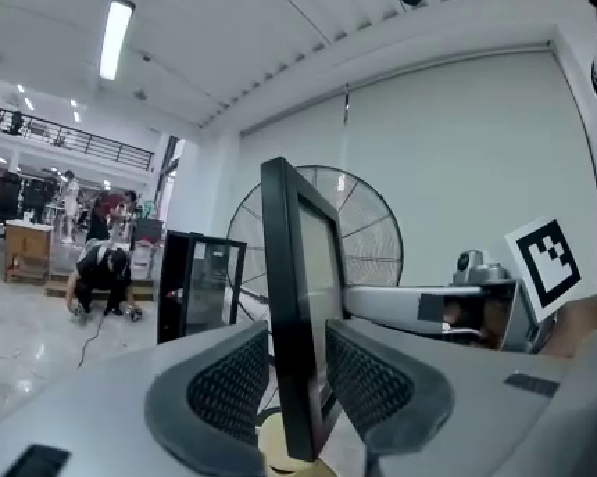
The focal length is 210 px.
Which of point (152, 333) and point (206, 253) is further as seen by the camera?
point (152, 333)

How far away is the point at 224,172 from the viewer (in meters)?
2.680

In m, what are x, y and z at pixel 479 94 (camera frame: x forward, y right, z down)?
(0.958, 1.246, -0.959)

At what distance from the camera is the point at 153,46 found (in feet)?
4.633

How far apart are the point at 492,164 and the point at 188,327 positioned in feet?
7.320

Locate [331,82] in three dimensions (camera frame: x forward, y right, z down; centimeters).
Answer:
(162.7, 30.0, -144.7)

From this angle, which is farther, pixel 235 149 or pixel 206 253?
pixel 235 149

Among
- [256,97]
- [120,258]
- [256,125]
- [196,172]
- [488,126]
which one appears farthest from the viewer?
[196,172]

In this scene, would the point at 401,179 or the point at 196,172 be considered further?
the point at 196,172

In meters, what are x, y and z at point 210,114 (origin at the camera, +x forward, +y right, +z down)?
(2.816, -1.398, -1.922)

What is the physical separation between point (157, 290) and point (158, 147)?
5678mm

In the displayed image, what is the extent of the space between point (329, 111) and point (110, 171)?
23.526 ft

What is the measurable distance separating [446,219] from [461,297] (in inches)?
52.35

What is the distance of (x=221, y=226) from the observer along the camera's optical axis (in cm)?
273.6

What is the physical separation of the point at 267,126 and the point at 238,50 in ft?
3.161

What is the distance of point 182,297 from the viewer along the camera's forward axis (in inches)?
49.25

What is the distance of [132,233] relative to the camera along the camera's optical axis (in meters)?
3.057

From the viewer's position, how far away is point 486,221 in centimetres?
99.0

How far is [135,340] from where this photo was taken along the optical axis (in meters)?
1.572

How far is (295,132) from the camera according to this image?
6.788 feet

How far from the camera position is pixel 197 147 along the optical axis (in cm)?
340.7

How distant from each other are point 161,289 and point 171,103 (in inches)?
108.35

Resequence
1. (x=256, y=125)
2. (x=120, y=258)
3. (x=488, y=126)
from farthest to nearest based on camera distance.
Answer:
(x=256, y=125)
(x=120, y=258)
(x=488, y=126)
